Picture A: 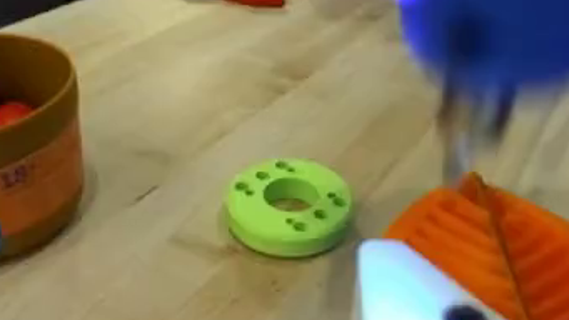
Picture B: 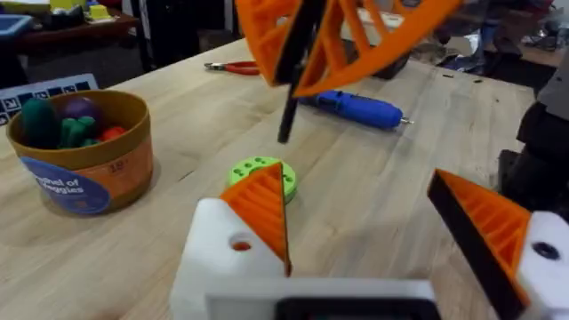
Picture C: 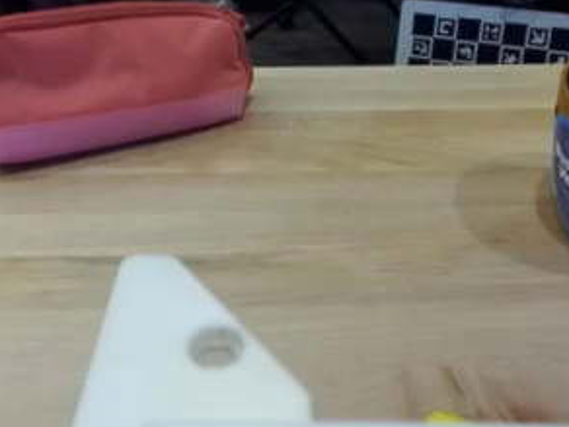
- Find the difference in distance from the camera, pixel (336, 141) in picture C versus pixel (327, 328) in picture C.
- 16 cm.
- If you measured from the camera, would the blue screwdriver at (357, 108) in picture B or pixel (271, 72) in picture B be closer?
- Pixel (271, 72) in picture B.
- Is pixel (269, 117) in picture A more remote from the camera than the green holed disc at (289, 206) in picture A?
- Yes.
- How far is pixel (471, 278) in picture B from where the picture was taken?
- 34 cm.
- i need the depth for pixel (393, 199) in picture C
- 50 cm.
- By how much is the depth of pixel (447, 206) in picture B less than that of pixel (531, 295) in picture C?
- 24 cm.
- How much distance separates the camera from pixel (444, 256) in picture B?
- 36 cm.
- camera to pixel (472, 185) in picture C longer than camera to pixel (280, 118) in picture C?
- No.
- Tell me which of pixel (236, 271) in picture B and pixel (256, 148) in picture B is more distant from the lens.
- Pixel (256, 148) in picture B.
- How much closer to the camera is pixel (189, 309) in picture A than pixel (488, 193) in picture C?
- 14 cm.
